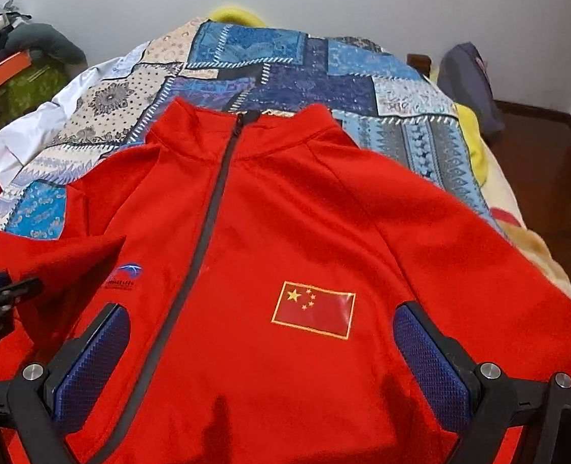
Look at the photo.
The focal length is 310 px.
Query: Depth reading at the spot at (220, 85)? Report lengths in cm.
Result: About 57.2cm.
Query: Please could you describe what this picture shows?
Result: A red jacket with a dark zip and a small flag emblem lies spread out on a blue and cream patchwork-patterned cover, with two black gripper fingers with blue pads reaching in from the bottom.
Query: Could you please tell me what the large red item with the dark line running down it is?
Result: A red zip-up jacket
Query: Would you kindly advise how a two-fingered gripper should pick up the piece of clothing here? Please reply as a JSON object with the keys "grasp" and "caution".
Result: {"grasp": "Pinch a loose fold of the fabric, such as at the collar, and lift slowly", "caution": "Avoid catching the zip or scraping the printed emblems, and take care not to grab the cloth underneath"}
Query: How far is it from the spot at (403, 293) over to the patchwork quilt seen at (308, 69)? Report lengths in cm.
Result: I get 50.5cm.
